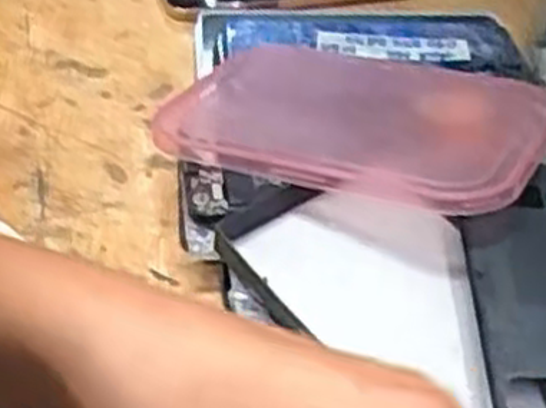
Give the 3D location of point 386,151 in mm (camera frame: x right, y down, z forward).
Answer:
(49, -23, 450)

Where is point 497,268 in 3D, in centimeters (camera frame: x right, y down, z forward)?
(9.0, 2.6, 42.0)

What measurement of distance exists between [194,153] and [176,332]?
21.4cm

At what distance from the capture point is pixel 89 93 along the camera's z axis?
1.789 ft

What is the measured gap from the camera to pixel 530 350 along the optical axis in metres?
0.394

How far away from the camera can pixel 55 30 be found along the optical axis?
58.7 centimetres

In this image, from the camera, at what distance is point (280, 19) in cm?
57.9

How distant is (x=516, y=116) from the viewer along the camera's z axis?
48.8 cm

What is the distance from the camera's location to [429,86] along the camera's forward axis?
1.685ft

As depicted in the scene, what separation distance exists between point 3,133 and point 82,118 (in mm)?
41

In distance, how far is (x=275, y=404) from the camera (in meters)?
0.245

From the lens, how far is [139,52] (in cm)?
58.2

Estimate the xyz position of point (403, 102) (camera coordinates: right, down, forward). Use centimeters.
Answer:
(6.2, -4.8, 49.7)

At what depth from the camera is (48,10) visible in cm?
60.1
